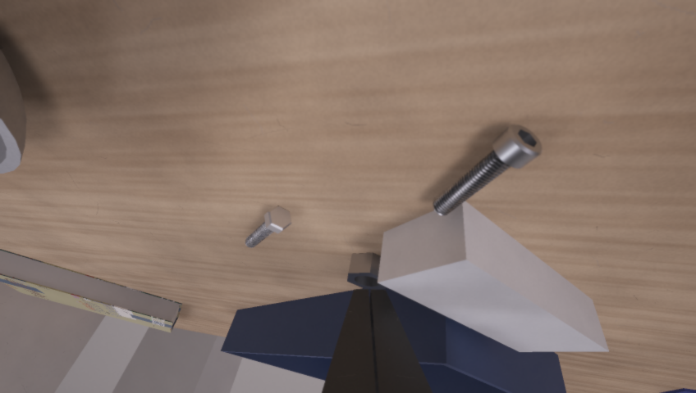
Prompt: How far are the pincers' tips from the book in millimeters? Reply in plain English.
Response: Approximately 322mm.

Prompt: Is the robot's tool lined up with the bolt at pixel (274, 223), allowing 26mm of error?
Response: No

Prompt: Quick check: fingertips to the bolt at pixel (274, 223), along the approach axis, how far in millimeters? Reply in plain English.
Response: Still 10mm.

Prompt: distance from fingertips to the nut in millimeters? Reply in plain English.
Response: The nut is 13mm away.

